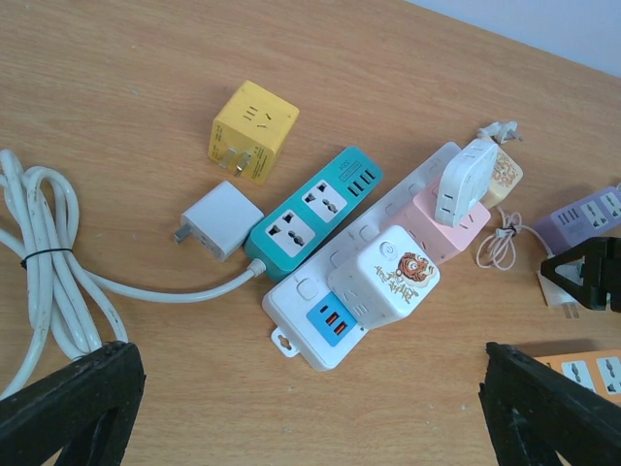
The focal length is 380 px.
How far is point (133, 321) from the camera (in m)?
0.287
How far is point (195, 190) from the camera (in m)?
0.348
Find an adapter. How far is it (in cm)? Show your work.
Location: (253, 125)
Edge pixels: (228, 169), (272, 93)
Apparent size = sqrt((272 - 228)^2 + (169 - 93)^2) = 88 px
Physical size ≈ 8.1 cm
Depth = focal length * physical size / apparent size = 380 * 8.1 / 88 = 35.0 cm
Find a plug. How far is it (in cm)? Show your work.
Location: (220, 220)
Edge pixels: (200, 242), (243, 195)
Apparent size = sqrt((243 - 200)^2 + (242 - 195)^2) = 64 px
Physical size ≈ 5.4 cm
Depth = focal length * physical size / apparent size = 380 * 5.4 / 64 = 32.1 cm
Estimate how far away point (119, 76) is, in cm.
37.2
